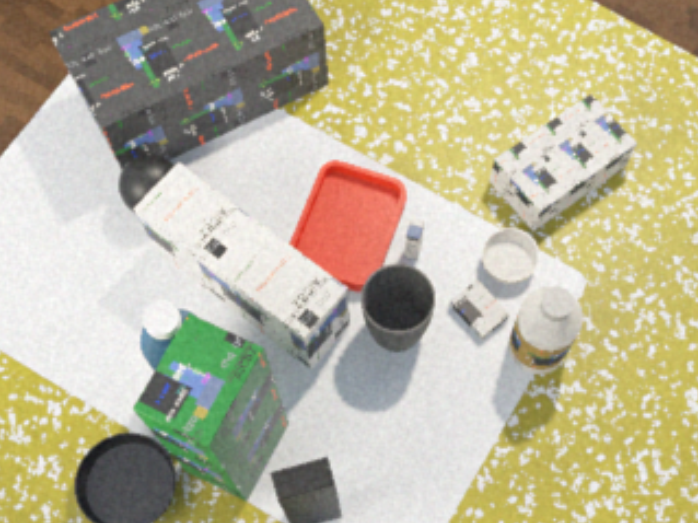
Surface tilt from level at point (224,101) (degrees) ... 90
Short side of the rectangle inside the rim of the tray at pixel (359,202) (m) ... 0.09
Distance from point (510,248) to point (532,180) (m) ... 0.07
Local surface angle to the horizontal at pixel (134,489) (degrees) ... 0
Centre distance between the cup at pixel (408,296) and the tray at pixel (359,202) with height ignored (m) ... 0.12
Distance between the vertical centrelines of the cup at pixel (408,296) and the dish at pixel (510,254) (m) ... 0.14
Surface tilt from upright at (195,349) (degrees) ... 90
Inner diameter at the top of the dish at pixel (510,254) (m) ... 0.06
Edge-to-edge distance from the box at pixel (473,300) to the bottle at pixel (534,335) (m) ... 0.01
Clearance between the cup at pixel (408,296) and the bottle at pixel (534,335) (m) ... 0.08
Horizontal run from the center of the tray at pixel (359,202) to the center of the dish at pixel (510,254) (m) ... 0.17
